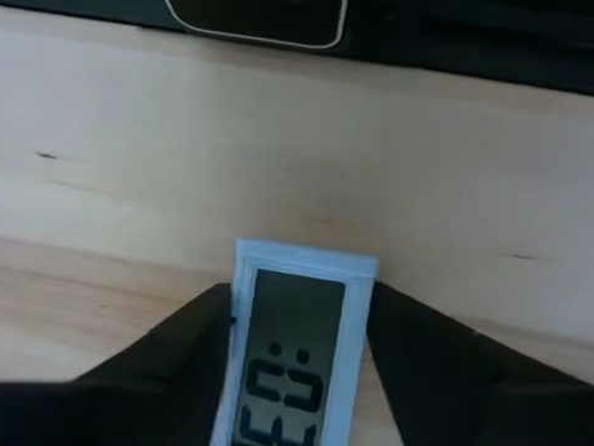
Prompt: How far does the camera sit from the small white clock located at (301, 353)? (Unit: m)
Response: 0.089 m

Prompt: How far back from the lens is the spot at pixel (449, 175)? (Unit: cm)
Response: 10.0 cm

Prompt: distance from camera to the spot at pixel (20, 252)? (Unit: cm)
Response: 10.4 cm

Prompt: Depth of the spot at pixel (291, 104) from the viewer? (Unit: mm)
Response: 101 mm

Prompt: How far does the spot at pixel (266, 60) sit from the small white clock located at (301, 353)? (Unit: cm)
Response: 7.2 cm

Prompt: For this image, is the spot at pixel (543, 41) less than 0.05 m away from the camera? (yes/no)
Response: No

